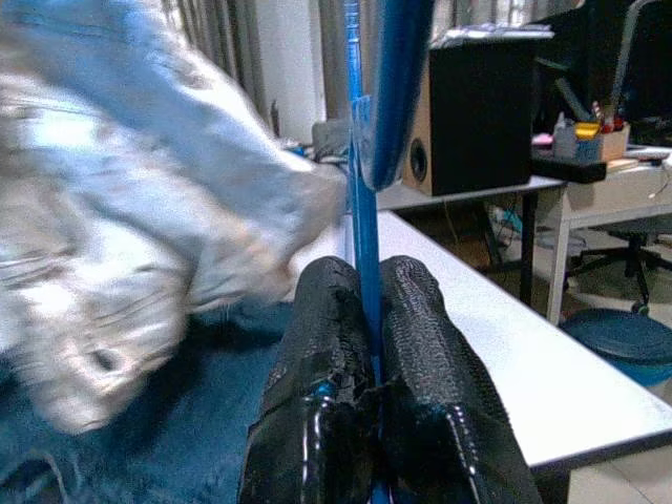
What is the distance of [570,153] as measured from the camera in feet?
3.635

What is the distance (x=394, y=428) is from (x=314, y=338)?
17 mm

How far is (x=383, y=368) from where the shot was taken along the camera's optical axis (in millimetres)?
71

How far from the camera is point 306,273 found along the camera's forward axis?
0.282 ft

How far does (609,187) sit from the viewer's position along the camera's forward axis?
1.066m

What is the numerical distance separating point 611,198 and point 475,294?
76.1 cm

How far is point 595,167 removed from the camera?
1004 millimetres

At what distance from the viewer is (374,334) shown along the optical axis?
7.5cm

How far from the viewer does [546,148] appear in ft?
3.913

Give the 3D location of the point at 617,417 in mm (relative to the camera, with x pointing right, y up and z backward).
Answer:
(225, -133, -337)

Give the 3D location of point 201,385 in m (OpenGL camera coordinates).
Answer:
(-0.119, -0.121, -0.377)

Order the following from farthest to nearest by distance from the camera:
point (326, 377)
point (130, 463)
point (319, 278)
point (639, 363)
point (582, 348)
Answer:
1. point (639, 363)
2. point (582, 348)
3. point (130, 463)
4. point (319, 278)
5. point (326, 377)

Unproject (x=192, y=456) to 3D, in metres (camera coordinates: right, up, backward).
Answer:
(-0.104, -0.151, -0.311)

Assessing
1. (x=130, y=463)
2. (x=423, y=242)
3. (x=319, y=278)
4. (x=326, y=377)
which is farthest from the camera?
(x=423, y=242)

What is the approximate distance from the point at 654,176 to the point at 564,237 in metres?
0.269

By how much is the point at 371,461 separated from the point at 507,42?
1082 mm

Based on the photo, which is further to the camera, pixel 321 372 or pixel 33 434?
pixel 33 434

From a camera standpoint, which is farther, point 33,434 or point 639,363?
point 639,363

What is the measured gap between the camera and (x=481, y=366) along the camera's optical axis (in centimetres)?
6.5

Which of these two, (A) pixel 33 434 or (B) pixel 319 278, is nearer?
(B) pixel 319 278

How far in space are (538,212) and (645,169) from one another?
270 millimetres

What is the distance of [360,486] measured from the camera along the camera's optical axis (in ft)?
0.198

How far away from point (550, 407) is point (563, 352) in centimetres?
8.9
